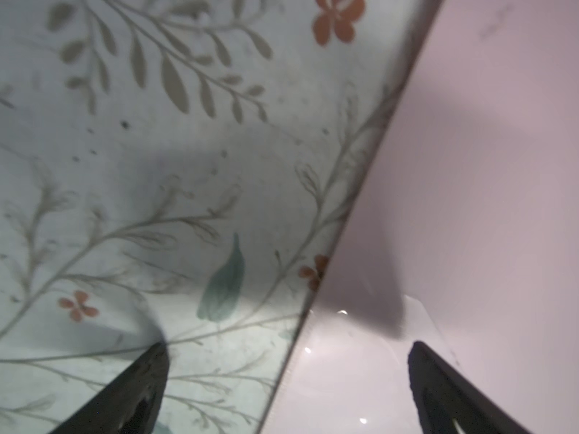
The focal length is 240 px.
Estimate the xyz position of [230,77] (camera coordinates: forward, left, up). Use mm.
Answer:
(72, 17, 39)

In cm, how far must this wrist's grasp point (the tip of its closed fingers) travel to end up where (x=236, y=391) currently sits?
3.2

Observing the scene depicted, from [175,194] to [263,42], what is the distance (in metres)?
0.051

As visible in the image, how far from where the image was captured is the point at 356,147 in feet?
0.270

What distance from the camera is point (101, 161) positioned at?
7.5cm

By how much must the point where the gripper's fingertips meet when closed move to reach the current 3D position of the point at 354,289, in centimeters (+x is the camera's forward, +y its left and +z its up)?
(0.4, -2.8, 2.4)

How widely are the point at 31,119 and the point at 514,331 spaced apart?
19.9 centimetres

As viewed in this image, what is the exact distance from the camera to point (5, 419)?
9.7 cm

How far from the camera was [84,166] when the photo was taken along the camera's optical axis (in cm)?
7.5

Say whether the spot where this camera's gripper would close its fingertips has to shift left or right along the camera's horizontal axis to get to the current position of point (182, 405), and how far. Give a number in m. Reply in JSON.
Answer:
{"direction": "left", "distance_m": 0.045}

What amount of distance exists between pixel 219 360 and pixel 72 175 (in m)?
0.082

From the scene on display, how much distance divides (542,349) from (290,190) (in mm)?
144

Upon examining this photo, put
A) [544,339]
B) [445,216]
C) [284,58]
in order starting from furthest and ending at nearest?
[544,339], [445,216], [284,58]

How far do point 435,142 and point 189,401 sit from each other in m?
0.138

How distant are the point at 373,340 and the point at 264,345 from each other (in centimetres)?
4.7

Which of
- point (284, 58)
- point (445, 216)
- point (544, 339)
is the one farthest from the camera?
point (544, 339)

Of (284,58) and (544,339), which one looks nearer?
(284,58)

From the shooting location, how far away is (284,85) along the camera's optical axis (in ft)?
0.244

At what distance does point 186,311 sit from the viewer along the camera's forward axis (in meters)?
0.093

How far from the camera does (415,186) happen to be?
3.48 inches

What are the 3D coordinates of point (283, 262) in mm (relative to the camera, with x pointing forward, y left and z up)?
(91, 2, -16)

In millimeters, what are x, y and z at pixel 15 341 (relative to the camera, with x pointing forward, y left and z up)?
(88, 101, -43)

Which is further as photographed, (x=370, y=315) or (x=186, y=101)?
(x=370, y=315)

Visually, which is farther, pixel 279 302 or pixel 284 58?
pixel 279 302

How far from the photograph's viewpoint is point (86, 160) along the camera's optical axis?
7.4cm

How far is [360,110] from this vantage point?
79mm

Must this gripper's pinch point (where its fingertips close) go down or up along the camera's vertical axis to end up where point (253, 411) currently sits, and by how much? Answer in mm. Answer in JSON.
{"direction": "down", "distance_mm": 32}
